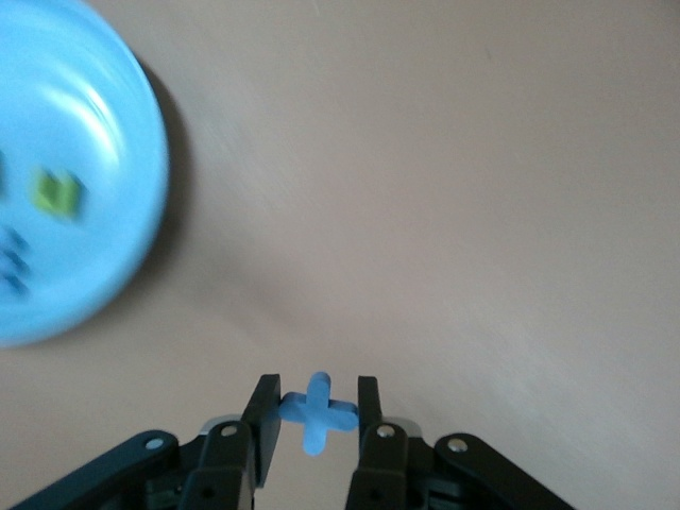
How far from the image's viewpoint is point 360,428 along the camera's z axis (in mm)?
126

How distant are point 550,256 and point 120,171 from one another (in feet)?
0.86

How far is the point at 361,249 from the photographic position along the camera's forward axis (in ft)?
0.82

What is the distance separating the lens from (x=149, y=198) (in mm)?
230

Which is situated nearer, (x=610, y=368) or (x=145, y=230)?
(x=145, y=230)

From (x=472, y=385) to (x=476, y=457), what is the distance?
157 mm

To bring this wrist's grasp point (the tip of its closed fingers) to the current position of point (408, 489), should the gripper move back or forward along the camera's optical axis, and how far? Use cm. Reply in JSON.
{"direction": "back", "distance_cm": 5.8}

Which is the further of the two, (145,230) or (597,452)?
(597,452)

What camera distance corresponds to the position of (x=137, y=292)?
0.25m

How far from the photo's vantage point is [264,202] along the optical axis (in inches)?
9.80

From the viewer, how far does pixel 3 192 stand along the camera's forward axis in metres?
0.24

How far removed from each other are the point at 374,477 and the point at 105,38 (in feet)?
0.84

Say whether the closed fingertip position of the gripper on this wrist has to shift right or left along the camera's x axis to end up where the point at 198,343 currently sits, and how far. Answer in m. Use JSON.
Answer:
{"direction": "left", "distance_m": 0.078}

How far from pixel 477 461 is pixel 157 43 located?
0.901 ft

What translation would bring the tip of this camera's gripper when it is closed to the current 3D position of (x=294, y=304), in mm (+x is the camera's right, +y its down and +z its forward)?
(-19, -35, 86)

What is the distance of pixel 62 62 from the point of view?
0.781ft

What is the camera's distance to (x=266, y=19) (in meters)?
0.25

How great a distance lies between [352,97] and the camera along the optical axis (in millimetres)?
250

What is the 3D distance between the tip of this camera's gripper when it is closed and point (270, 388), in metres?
0.03

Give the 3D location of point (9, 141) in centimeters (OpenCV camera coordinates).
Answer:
(-19.6, -6.9, 24.0)

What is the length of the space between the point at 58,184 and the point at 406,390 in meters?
0.24

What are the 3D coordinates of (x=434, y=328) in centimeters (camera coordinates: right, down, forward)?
(5.5, 4.2, 25.2)

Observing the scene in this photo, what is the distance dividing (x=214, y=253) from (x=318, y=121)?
10.2 cm

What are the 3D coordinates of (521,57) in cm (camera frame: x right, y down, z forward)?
(11.0, -12.4, 25.2)
